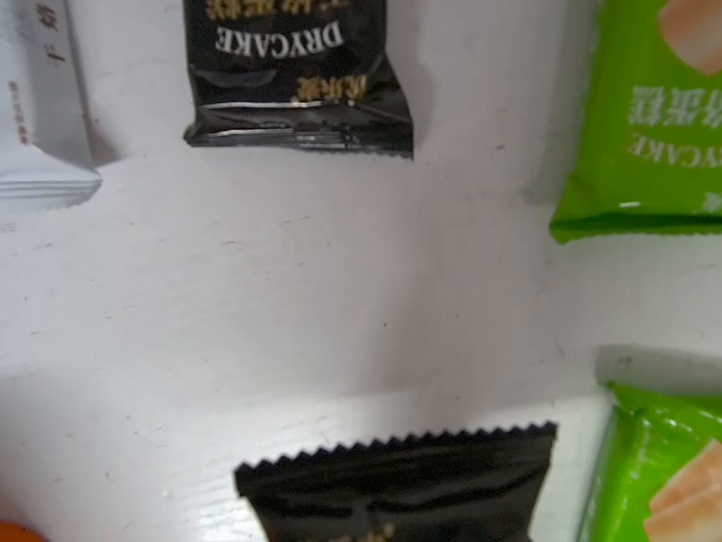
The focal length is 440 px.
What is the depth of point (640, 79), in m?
0.10
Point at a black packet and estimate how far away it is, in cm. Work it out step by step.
Location: (291, 75)
Edges: (185, 35), (386, 28)
Apparent size = sqrt((386 - 185)^2 + (35 - 28)^2) = 201 px
True size: about 4.4 cm
Distance = focal length * true size / apparent size = 440 * 4.4 / 201 = 9.6 cm
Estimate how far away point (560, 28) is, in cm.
10.6
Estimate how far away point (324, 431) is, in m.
0.13
